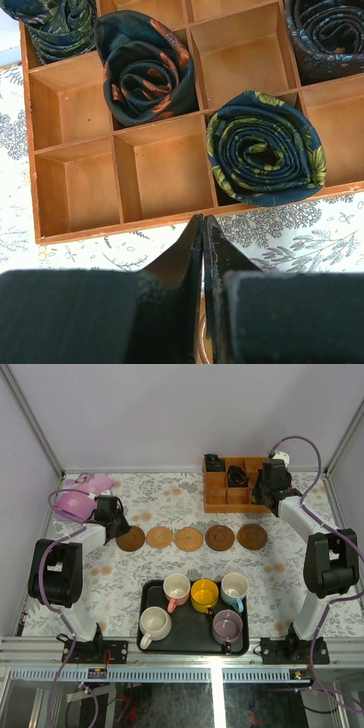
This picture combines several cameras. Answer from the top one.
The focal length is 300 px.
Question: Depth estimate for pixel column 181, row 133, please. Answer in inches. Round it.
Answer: 12 in.

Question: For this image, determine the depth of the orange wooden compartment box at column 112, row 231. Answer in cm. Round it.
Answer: 26 cm.

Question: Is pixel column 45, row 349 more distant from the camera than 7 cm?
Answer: Nope.

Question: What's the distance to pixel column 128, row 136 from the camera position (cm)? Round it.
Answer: 28 cm.

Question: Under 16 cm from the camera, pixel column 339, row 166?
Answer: Nope.

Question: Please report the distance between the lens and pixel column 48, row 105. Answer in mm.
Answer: 329 mm.

